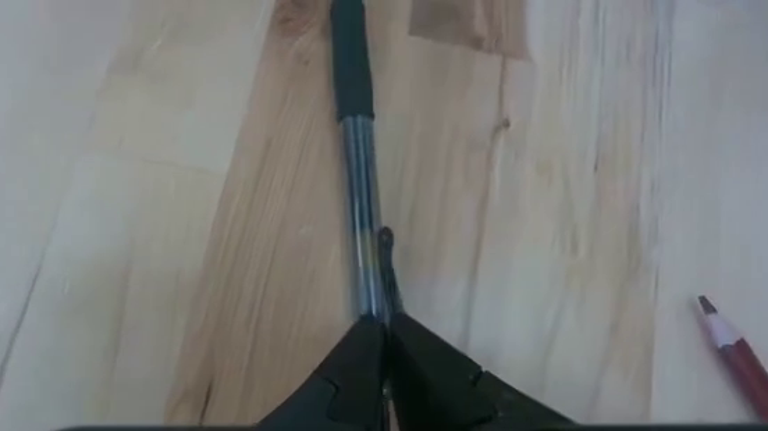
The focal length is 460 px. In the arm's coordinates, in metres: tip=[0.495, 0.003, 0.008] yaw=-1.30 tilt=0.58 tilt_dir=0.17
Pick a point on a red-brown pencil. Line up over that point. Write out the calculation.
Red-brown pencil: at (754, 383)
Where the gripper would land: (369, 331)
Gap right in the picture ≈ 0.110 m
Gap up in the picture ≈ -0.014 m
Picture right, in the arm's axes = (cos(yaw), sin(yaw)) = (cos(-1.30), sin(-1.30)) = (0.267, -0.964)
Picture up, in the arm's axes = (-sin(yaw), cos(yaw)) = (0.964, 0.267)
Move = gap right * picture right + gap up * picture up = 0.110 * (0.267, -0.964) + (-0.014) * (0.964, 0.267) = (0.016, -0.110) m
Target = tip + move = (0.495, 0.003) + (0.016, -0.110) = (0.511, -0.107) m
Length of the move = sqrt(0.016^2 + (-0.110)^2) = 0.111 m
Lined up before the move (within 0.02 m)? 0.111 >= 0.02, so no
